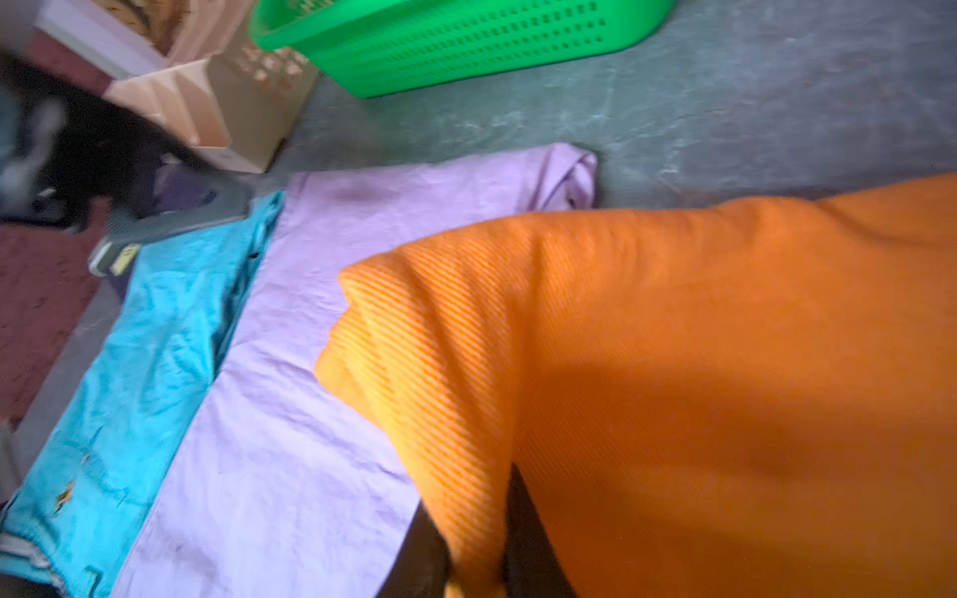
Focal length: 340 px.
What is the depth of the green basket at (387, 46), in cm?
27.8
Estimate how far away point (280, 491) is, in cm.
21.2
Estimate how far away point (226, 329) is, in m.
0.300
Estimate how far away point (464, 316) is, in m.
0.079
